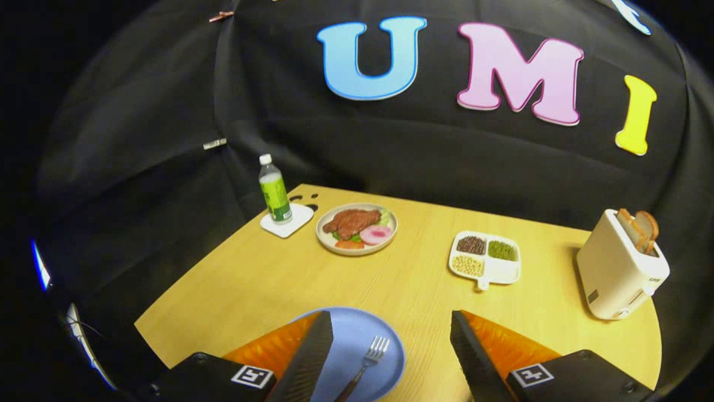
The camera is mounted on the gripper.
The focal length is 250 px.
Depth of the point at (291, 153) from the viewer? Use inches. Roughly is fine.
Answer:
I'd estimate 37 inches.
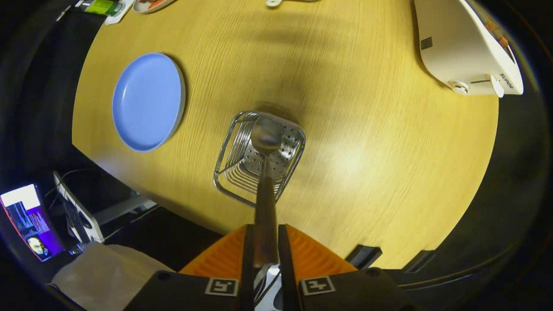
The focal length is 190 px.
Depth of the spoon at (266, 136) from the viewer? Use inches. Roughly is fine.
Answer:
I'd estimate 10 inches.
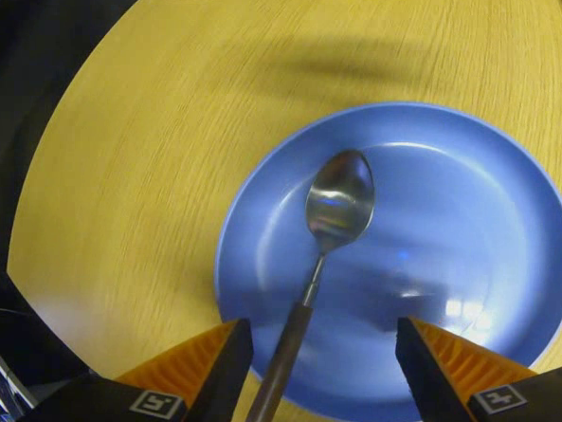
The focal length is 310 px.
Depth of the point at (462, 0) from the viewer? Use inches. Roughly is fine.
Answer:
I'd estimate 7 inches.
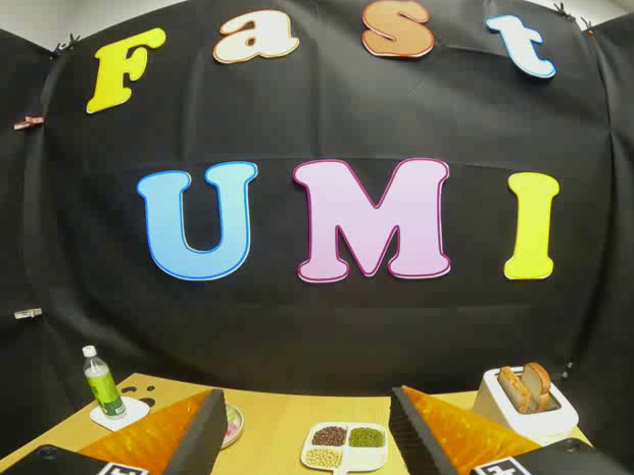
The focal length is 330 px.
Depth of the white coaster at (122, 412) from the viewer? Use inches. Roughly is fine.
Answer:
I'd estimate 23 inches.
